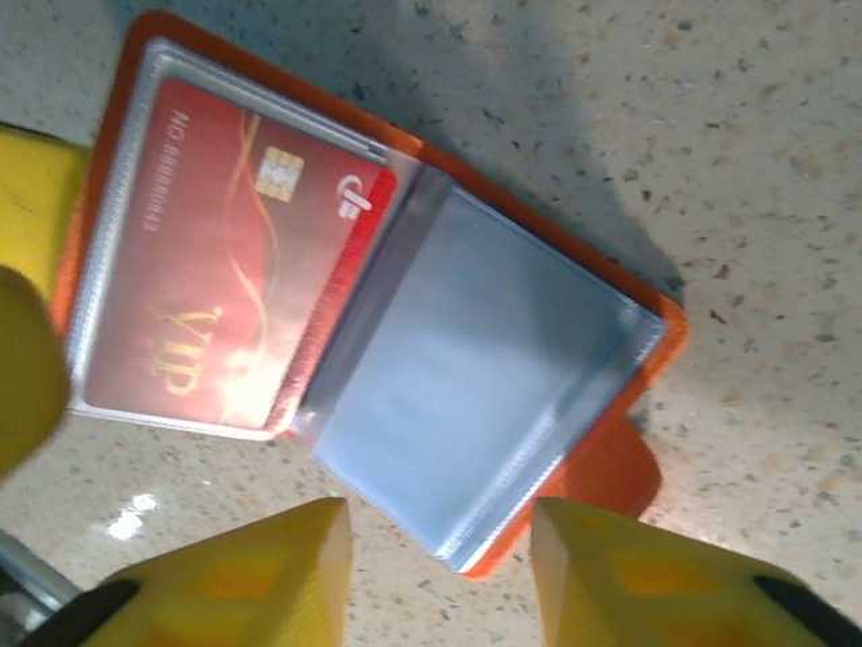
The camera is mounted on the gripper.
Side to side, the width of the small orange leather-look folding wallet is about 4 inches.
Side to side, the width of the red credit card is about 2 inches.
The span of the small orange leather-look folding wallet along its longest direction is 5 inches.
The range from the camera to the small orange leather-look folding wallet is 5 inches.
